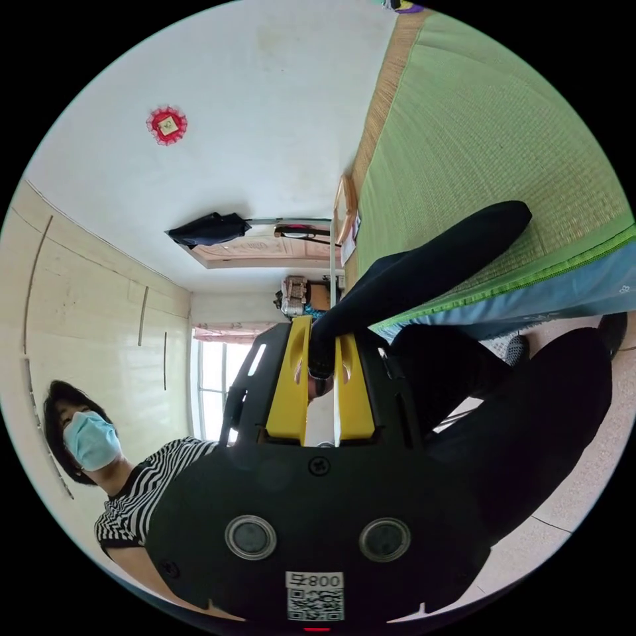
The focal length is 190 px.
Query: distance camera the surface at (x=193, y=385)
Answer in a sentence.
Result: Judging by eye, the surface at (x=193, y=385) is 5.10 m from the camera.
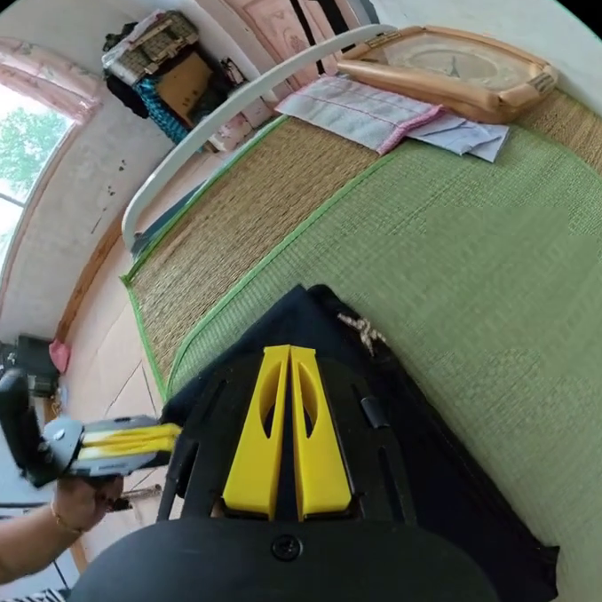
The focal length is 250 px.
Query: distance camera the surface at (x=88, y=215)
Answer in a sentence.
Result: Judging by eye, the surface at (x=88, y=215) is 2.88 m from the camera.
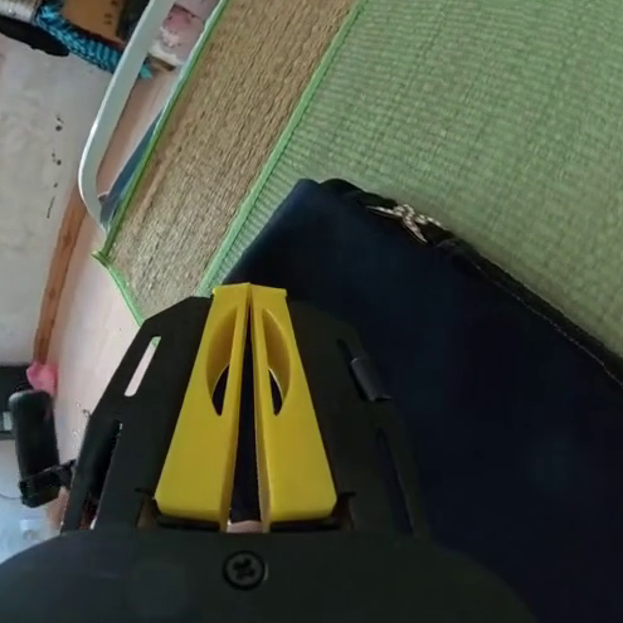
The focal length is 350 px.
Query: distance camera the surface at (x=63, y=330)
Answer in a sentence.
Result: Judging by eye, the surface at (x=63, y=330) is 3.72 m from the camera.
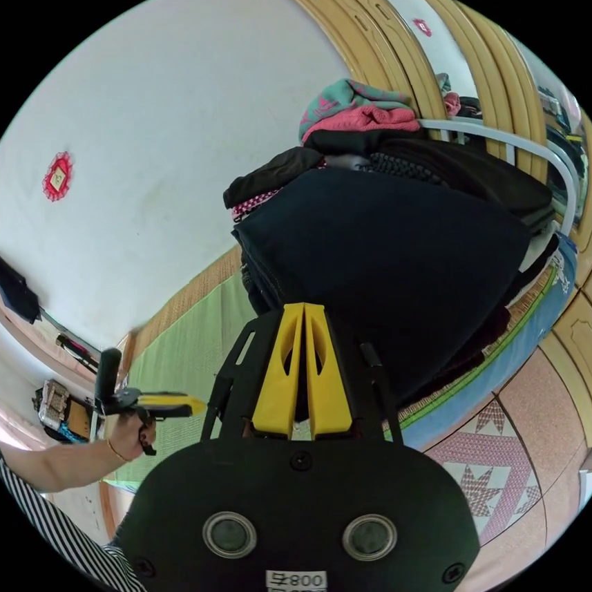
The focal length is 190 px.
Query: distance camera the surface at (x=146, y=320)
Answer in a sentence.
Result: Judging by eye, the surface at (x=146, y=320) is 1.67 m from the camera.
